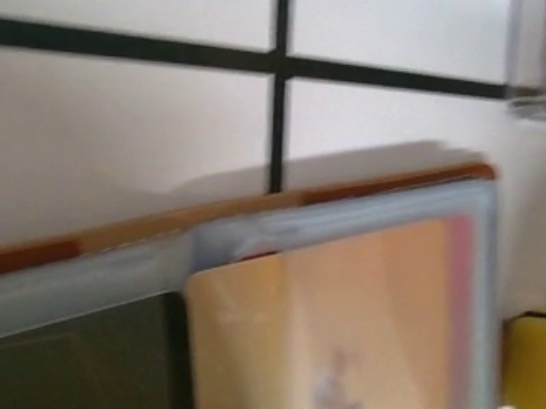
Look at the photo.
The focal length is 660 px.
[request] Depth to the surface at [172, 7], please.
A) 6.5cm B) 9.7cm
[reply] B
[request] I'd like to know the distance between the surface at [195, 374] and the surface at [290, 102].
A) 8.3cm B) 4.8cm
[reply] B
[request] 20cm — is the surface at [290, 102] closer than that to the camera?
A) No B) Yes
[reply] B
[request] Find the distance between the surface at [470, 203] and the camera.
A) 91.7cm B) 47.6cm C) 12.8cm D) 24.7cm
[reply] C
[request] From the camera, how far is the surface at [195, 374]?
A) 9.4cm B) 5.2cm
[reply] A
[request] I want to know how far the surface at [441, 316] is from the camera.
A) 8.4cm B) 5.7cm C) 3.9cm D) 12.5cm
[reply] D
